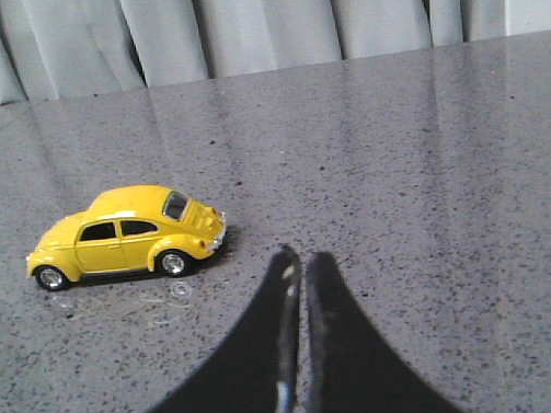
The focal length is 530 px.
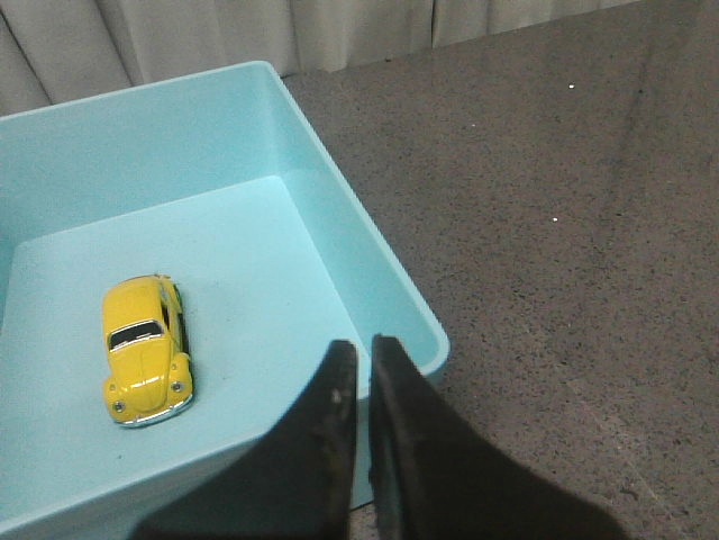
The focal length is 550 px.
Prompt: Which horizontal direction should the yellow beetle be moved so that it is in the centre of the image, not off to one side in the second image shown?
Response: Right

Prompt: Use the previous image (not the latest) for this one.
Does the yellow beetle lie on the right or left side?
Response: Left

